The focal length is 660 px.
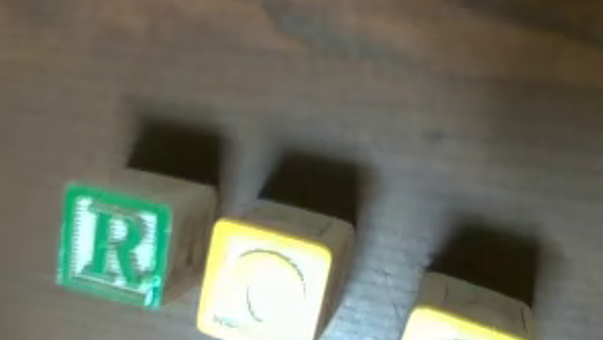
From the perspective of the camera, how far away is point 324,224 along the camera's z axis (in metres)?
0.169

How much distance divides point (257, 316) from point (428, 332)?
0.040 metres

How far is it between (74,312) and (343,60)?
11.4 cm

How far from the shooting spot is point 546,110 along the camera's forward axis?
6.45 inches

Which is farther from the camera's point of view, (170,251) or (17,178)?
(17,178)

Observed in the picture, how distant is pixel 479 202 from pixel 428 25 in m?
0.046

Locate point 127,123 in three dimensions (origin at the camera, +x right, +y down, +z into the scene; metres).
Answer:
(-0.050, -0.013, 0.193)

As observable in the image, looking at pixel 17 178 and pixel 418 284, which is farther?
pixel 17 178

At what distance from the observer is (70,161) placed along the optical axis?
0.653 feet

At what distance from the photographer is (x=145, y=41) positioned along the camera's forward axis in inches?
7.43

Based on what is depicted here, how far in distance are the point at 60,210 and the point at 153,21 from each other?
0.211 feet

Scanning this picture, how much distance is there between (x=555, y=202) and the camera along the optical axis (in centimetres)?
16.5

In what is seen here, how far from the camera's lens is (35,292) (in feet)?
0.681

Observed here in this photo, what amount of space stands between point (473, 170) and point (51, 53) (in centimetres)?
12.4

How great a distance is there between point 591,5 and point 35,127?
0.156 metres

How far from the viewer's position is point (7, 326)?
21.2cm

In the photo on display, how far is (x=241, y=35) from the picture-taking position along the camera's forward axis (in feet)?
0.595

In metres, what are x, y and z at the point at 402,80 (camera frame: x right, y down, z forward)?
(0.026, -0.022, 0.172)

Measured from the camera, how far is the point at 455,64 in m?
0.168

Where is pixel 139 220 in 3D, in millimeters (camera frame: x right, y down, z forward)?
(-40, 13, 161)

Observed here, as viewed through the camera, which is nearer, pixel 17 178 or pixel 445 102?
pixel 445 102
